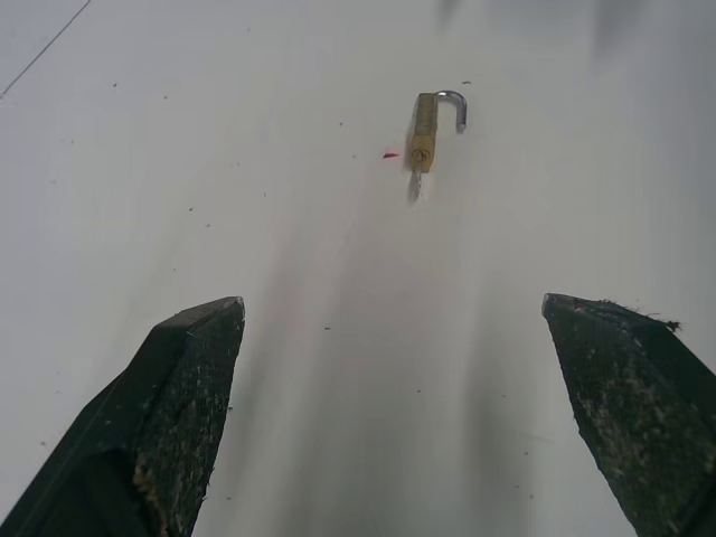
Which is nearer in depth, the spot at (328, 399) or the padlock at (424, 133)?

The spot at (328, 399).

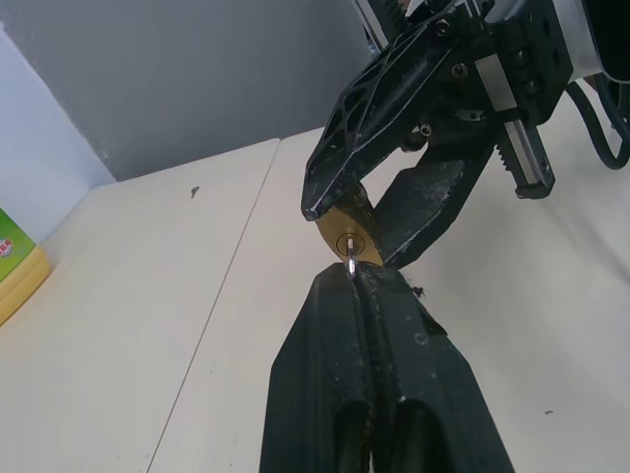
Which is nearer in depth, the key at (352, 266) or the spot at (225, 420)?

The key at (352, 266).

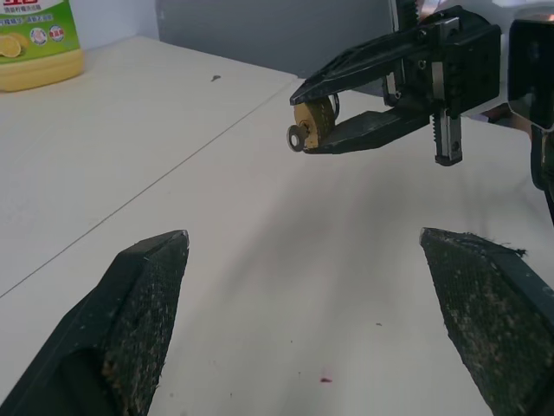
Which is nearer in depth, the spot at (463, 247) or the key bow at (296, 136)?

The spot at (463, 247).

